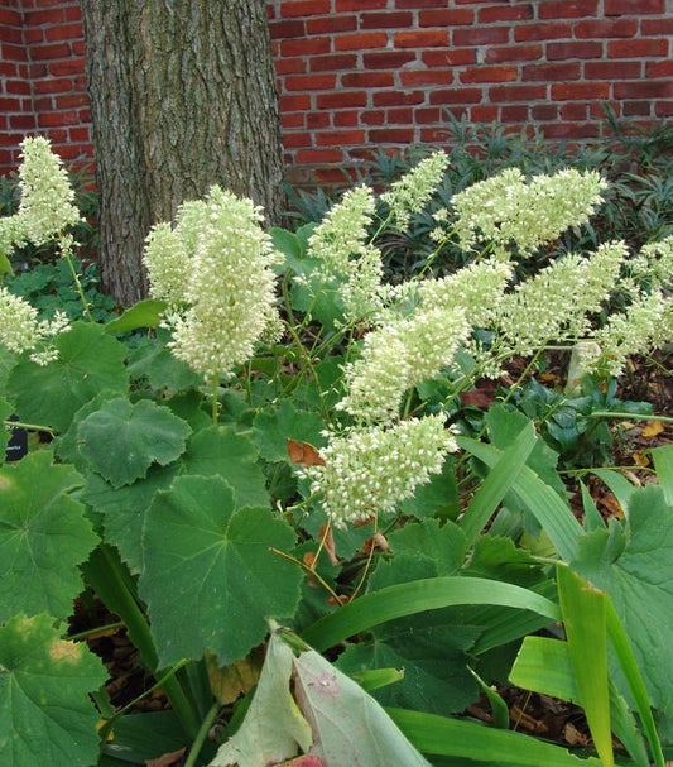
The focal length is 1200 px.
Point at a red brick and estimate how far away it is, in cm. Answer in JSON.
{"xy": [606, 28], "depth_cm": 386.5}
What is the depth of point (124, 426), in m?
1.523
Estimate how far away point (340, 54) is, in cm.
409.7
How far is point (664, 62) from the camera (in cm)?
385.3
